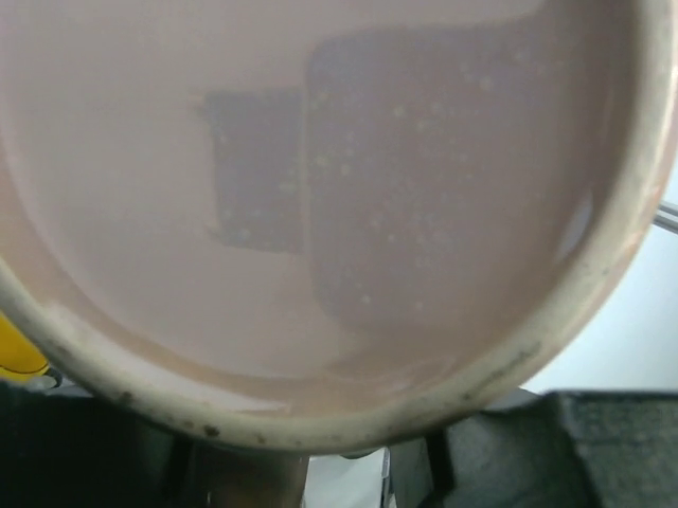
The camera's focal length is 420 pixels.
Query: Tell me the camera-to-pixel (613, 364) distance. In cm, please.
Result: Looks like 121.0 cm.
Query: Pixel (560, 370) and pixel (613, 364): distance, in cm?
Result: 18.5 cm or so.
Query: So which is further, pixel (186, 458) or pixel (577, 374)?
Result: Pixel (577, 374) is further away.
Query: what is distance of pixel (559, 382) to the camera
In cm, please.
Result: I'd say 118.2 cm.
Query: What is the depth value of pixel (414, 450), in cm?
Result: 7.5 cm.
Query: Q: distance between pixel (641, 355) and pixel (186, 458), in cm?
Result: roughly 151.3 cm
